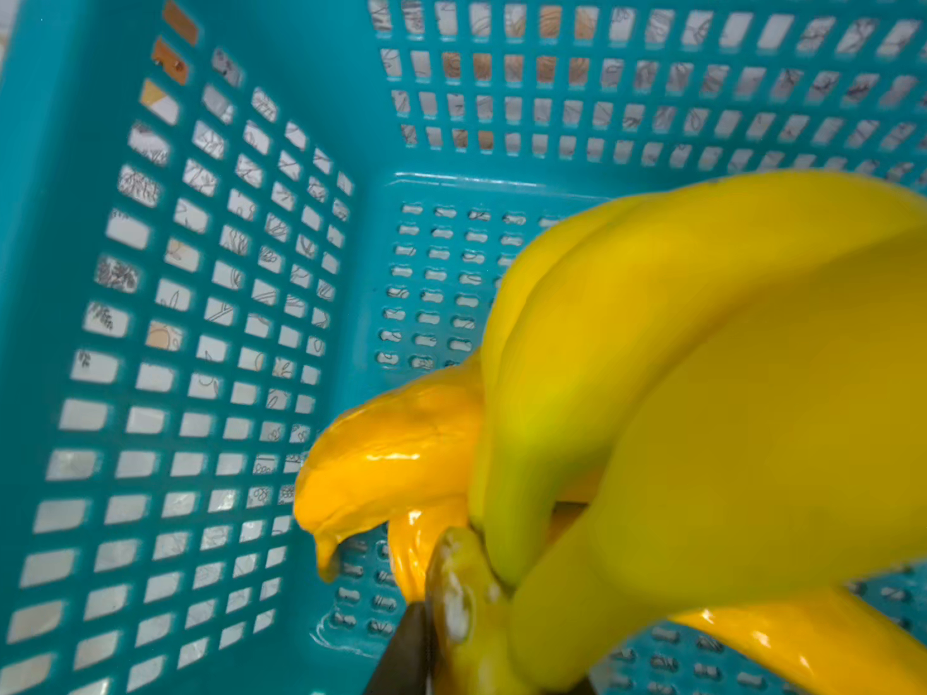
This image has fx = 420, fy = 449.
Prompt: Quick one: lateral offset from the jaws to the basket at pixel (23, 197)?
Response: Maybe 0.093 m to the left.

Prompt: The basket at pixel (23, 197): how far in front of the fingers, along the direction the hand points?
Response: That'd be 0.030 m.

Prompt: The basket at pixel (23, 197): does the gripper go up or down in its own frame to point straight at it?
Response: You'd move up.

